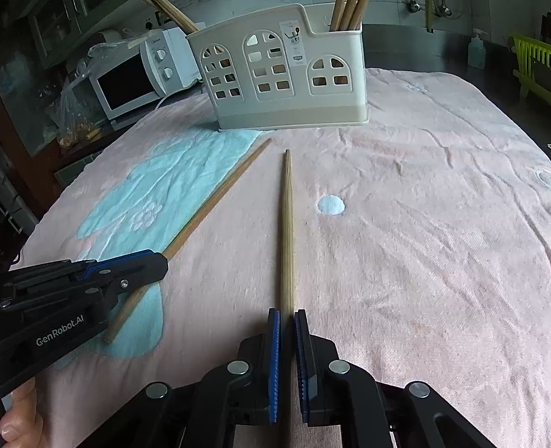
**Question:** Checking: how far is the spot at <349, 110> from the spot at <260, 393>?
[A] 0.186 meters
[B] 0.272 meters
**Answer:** B

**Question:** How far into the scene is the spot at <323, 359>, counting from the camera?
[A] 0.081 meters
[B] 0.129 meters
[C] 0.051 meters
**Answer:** A

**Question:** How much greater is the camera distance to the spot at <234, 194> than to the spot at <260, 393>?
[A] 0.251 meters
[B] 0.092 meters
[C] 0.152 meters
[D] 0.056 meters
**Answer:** C

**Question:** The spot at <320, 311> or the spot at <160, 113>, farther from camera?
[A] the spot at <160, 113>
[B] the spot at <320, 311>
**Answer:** A

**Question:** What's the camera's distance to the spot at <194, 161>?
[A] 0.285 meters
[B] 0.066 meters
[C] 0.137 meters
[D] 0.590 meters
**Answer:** A

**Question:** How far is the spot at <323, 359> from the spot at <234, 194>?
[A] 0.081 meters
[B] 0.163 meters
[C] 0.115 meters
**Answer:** B

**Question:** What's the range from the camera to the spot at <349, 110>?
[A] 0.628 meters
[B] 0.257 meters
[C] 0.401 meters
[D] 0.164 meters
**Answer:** B

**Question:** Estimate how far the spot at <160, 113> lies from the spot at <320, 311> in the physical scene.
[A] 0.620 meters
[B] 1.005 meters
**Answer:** A

